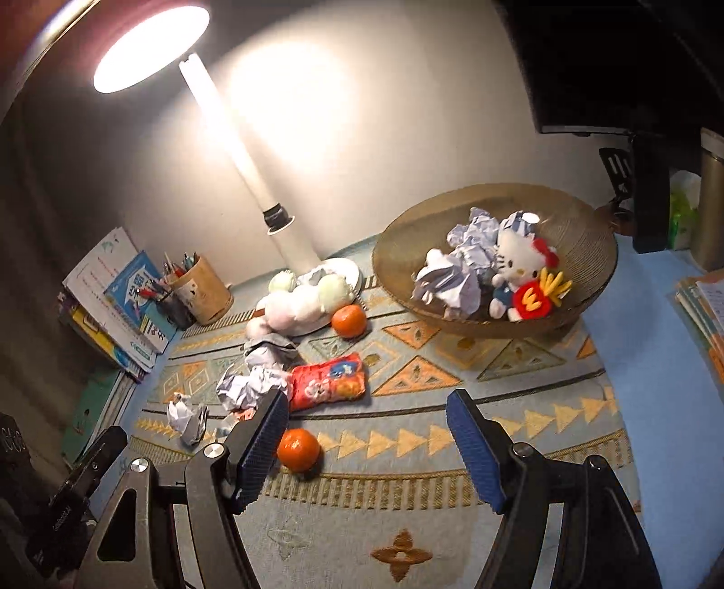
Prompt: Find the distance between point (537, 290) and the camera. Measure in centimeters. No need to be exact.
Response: Close to 21 cm.

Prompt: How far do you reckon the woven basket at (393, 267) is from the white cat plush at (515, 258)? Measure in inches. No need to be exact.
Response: About 5 in, straight-line.

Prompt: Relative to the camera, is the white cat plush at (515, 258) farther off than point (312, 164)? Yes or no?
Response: No

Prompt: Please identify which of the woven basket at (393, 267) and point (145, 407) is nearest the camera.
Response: Going with the woven basket at (393, 267).

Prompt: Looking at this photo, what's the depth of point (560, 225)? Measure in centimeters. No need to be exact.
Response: It's roughly 27 cm from the lens.

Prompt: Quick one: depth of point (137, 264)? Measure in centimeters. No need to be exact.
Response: Its depth is about 48 cm.

